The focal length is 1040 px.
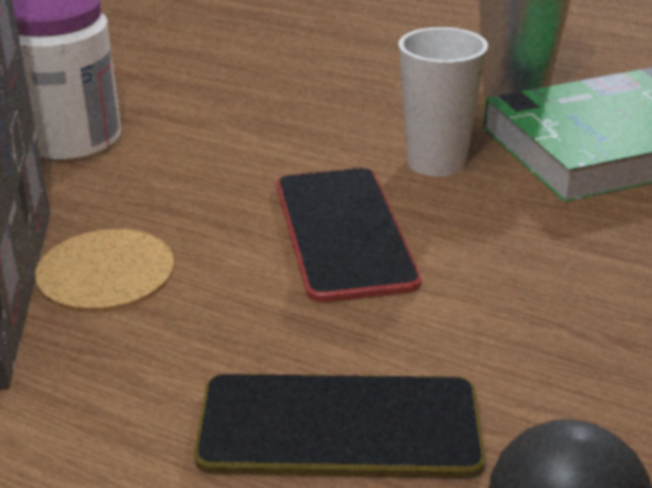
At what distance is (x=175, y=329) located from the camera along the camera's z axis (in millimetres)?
653

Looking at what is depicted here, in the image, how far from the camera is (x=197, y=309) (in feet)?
2.199

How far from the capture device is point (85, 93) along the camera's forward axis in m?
0.806

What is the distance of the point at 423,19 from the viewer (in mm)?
1082

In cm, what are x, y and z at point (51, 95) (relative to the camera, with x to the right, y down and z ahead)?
(-21.2, -11.5, 79.7)

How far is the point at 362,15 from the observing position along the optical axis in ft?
3.591

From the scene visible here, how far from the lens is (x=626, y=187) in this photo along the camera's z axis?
79.2cm

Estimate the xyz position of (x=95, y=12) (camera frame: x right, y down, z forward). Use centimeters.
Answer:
(-17.7, -17.8, 79.3)

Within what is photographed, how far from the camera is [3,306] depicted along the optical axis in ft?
1.978

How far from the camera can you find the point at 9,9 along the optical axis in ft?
2.184

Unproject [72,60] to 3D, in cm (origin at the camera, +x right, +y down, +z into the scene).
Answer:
(-19.4, -14.0, 78.7)

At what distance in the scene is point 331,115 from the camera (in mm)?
900
